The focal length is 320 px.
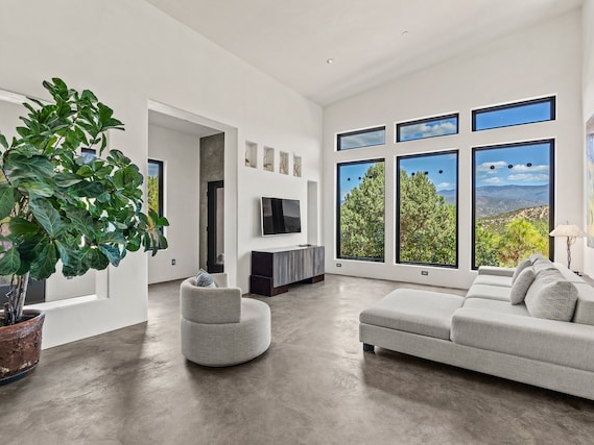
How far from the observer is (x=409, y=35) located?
5060 millimetres

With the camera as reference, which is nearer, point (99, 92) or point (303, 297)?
point (99, 92)

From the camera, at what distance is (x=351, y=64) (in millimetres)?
5733

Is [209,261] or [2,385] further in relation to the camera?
[209,261]

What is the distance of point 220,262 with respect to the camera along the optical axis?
7.03m

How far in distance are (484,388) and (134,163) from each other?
4088mm

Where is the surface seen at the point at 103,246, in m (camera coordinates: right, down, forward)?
(-1.53, 0.19, 2.52)

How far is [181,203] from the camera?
683 cm

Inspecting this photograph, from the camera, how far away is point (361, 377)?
101 inches

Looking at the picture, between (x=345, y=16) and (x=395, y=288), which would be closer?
(x=345, y=16)

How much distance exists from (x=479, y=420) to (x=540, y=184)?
4780mm

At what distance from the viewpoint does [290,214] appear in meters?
6.30

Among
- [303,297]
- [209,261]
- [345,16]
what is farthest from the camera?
[209,261]

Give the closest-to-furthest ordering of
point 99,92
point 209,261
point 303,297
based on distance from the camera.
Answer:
1. point 99,92
2. point 303,297
3. point 209,261

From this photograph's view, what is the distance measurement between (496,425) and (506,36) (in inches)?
236

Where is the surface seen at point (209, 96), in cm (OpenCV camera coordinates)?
(-129, -185, 469)

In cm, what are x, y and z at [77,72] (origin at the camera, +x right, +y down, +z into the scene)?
(-227, -155, 329)

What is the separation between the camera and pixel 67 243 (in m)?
2.30

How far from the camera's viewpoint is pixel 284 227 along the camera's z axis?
611 centimetres

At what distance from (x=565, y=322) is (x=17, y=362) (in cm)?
417

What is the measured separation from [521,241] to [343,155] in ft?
12.1

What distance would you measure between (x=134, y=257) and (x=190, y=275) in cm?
345

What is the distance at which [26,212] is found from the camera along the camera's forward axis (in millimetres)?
2494
